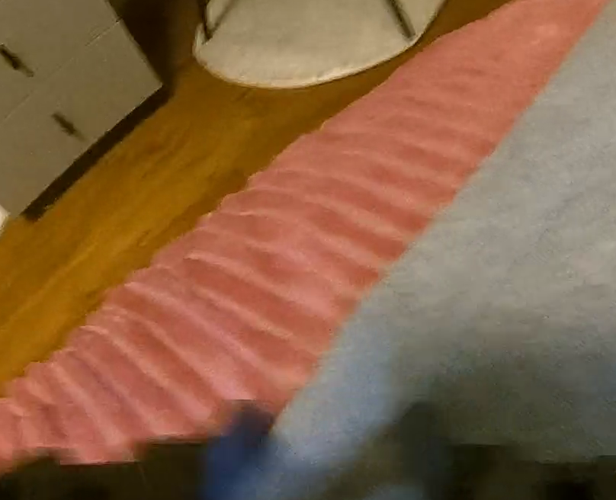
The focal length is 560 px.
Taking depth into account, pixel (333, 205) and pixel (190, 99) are 97.0 cm apart.
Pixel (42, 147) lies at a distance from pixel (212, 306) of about 89.1 cm.
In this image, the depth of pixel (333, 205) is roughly 19.0 cm.
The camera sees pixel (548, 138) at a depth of 17.5 cm.
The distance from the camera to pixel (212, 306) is 18.1 cm.
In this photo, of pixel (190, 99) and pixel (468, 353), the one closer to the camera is pixel (468, 353).
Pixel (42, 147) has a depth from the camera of 92.7 cm.
